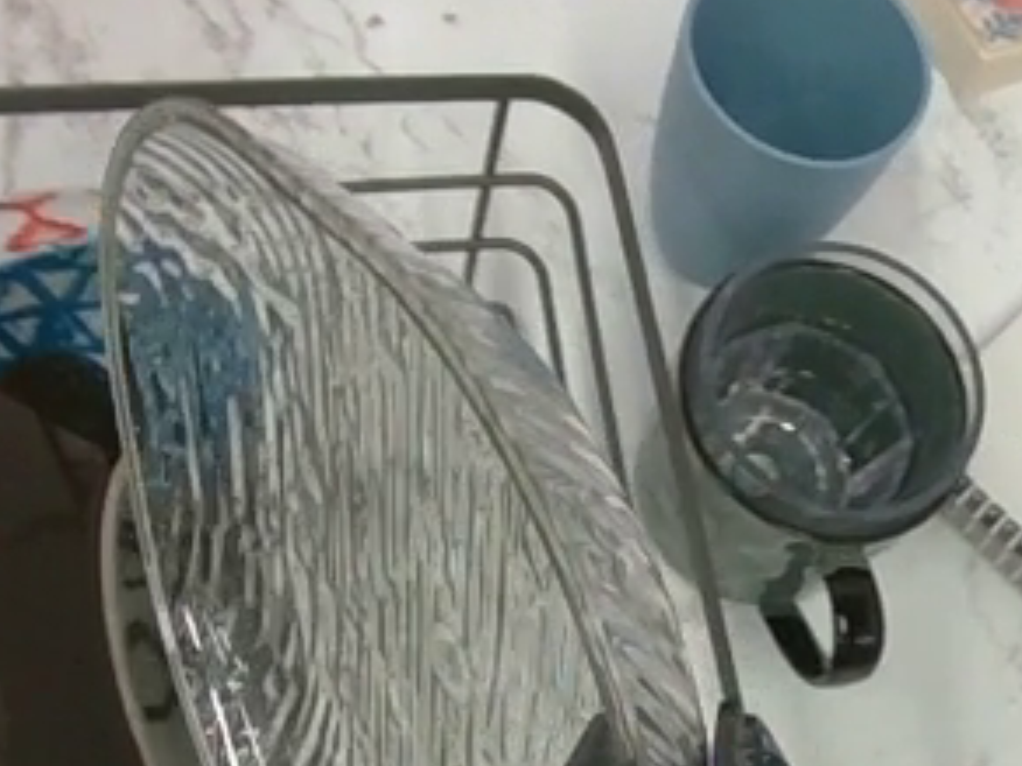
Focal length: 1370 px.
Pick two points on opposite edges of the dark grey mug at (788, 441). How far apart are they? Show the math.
Real size ~ 7.7 cm
Opposite edges: (680, 393), (935, 507)
Size in the image = sqrt((935 - 680)**2 + (507 - 393)**2) = 279 px
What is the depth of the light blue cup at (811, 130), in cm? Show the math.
Real size ~ 7.4 cm
Opposite edges: (667, 94), (894, 151)
Size in the image = sqrt((894 - 667)**2 + (151 - 94)**2) = 234 px
Distance = focal length * real size / size in the image = 1370 * 7.4 / 234 = 43.3 cm
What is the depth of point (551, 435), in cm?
16.3
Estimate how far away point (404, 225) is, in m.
0.472
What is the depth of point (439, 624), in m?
0.196
